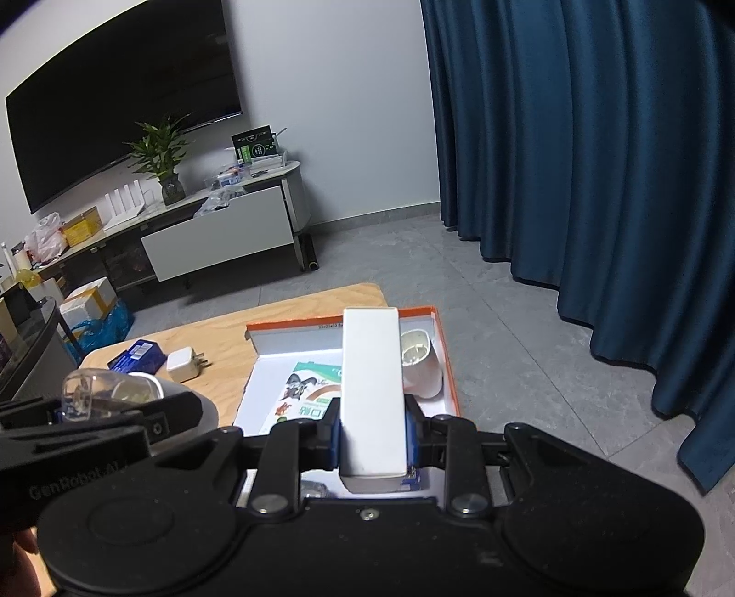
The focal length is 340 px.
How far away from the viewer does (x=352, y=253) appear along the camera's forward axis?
1.530m

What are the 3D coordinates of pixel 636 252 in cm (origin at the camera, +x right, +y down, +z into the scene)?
(60.9, -16.2, 59.9)

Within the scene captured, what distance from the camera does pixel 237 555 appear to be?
41mm

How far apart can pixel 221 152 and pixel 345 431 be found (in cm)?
168.7

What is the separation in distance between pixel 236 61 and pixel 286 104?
34.6 cm

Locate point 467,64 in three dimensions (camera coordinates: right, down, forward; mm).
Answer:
(369, -999, 998)

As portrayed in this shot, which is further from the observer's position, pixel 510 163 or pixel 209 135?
pixel 209 135

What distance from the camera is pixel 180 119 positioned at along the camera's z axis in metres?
1.106

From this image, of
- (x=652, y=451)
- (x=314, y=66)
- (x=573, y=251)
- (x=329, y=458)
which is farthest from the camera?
(x=314, y=66)

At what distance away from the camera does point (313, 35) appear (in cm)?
111.6

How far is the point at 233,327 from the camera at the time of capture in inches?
19.14

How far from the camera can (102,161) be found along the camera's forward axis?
1141 mm

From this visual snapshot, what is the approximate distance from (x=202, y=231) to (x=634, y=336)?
56.53 inches

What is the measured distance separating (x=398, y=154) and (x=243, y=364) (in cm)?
149.2

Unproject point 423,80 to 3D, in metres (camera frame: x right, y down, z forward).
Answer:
(0.249, -1.171, 1.330)

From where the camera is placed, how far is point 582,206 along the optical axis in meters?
0.746

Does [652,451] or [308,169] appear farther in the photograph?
[308,169]

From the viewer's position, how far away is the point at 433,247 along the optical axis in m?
1.479

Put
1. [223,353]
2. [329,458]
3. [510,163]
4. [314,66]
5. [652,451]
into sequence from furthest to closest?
[314,66] > [510,163] > [652,451] > [223,353] > [329,458]

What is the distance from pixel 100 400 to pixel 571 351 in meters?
1.011

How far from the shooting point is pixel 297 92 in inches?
50.62

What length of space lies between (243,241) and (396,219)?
88.9 centimetres

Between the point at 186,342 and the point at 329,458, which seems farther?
the point at 186,342
